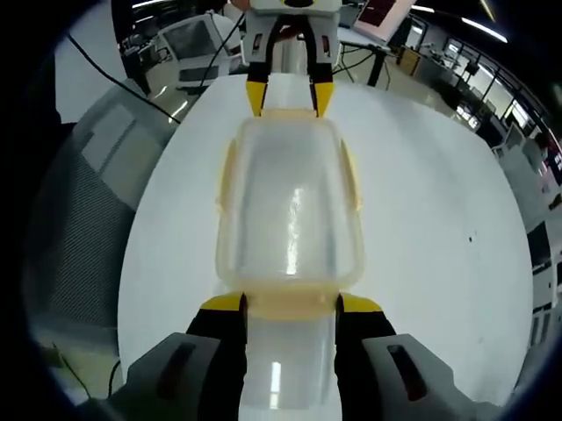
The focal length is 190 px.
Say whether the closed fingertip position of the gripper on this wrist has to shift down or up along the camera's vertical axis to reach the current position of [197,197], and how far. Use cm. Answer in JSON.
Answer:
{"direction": "up", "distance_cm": 7.8}

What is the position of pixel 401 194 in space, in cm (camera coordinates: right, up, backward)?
(18.0, 3.2, -25.6)

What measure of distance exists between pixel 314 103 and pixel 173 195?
22.8cm

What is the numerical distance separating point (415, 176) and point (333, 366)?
0.323 m

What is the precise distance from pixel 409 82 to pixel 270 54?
13.972 feet

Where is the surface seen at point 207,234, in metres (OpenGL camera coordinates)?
(-0.099, -0.025, -0.215)

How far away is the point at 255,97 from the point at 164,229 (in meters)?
0.202

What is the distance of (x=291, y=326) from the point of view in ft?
0.567

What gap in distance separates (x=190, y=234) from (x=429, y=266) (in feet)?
1.090

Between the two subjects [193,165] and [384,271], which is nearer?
[384,271]

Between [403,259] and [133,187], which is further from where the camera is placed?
[133,187]

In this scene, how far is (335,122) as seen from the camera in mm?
324

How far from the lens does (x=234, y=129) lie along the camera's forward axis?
30.4cm

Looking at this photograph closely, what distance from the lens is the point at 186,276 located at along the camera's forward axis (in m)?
0.191

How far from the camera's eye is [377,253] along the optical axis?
0.212 m

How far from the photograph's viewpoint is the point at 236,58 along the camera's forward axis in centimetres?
81.2

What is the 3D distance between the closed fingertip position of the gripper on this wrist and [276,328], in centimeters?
8.2

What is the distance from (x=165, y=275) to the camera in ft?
0.618

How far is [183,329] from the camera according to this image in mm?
162

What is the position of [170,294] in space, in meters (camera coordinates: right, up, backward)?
(-0.141, -0.097, -0.179)

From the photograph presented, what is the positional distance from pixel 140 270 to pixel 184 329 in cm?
10.1

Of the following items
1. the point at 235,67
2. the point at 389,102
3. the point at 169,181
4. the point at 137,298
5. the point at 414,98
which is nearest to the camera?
the point at 137,298

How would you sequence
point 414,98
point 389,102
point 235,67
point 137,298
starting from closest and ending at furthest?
point 137,298 → point 389,102 → point 235,67 → point 414,98

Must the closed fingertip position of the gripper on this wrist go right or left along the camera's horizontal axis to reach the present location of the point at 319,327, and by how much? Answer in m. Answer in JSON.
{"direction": "right", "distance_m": 0.022}

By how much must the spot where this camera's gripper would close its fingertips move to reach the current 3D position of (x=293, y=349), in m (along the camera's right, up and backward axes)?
(-0.005, -0.089, -0.033)

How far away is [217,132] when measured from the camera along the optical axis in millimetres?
301
